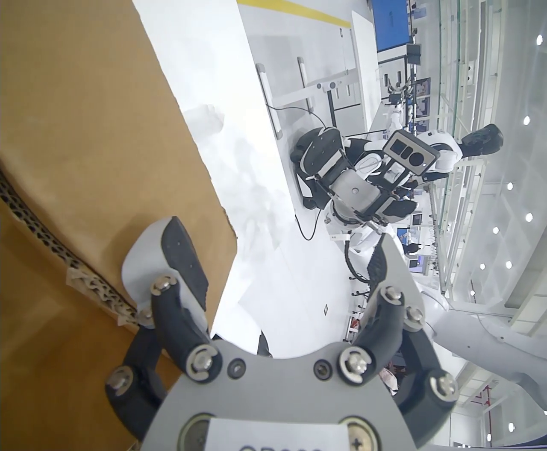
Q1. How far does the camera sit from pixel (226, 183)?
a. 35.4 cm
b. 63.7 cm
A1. a

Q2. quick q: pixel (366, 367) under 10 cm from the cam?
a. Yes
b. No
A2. a

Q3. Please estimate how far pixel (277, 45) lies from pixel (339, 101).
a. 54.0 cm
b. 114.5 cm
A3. b

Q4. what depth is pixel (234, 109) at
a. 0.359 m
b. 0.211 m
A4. a

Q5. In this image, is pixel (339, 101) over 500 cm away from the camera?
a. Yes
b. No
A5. b

